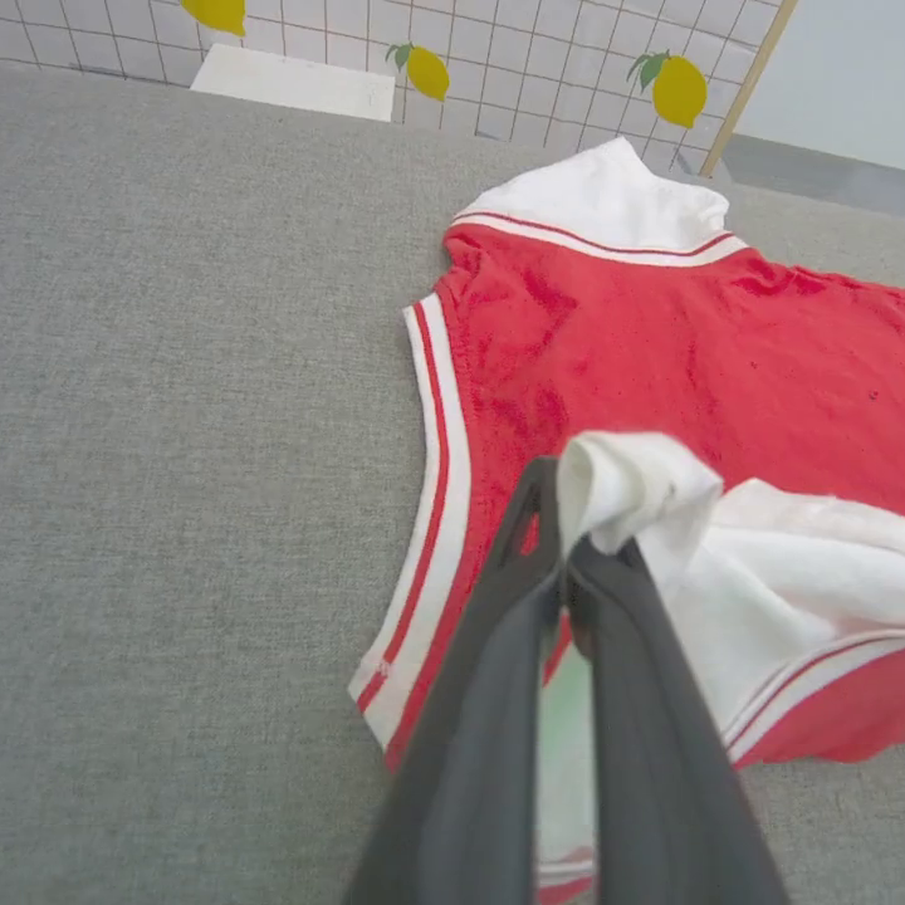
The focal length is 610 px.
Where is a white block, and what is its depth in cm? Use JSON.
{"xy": [290, 83], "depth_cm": 73.1}
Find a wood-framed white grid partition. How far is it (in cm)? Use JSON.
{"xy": [542, 50], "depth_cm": 77.7}
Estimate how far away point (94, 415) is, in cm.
20.2
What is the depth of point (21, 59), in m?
0.721
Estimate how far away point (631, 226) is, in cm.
33.0
